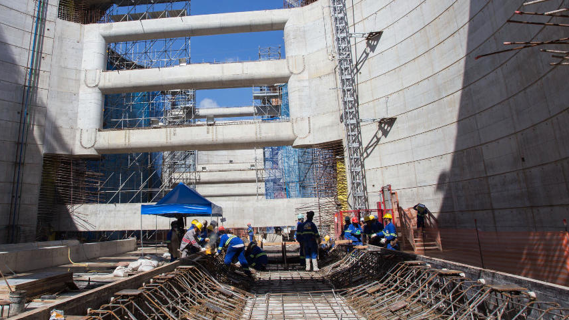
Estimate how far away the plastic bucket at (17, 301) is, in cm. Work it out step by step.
Opposite edges: (17, 290), (17, 314)
Real span: about 32.6 cm
Apparent span = 314 - 290 = 24 px
Focal length: about 440 px
Depth = focal length * real span / apparent span = 440 * 32.6 / 24 = 597.7 cm
